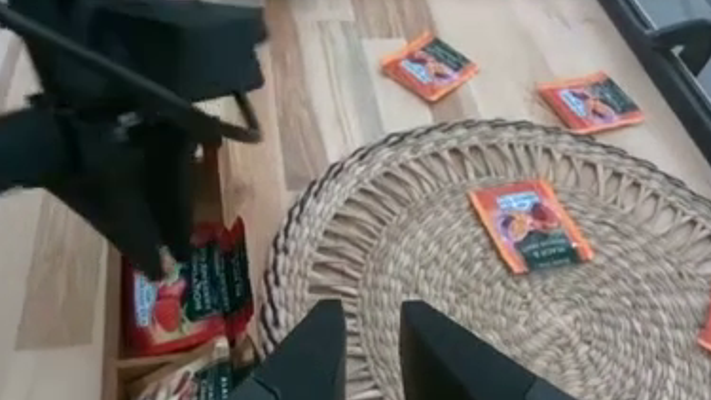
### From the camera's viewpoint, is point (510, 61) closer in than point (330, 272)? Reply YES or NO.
NO.

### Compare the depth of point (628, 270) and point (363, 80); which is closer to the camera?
That would be point (628, 270).

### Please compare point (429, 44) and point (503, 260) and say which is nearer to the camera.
It looks like point (503, 260) is nearer.

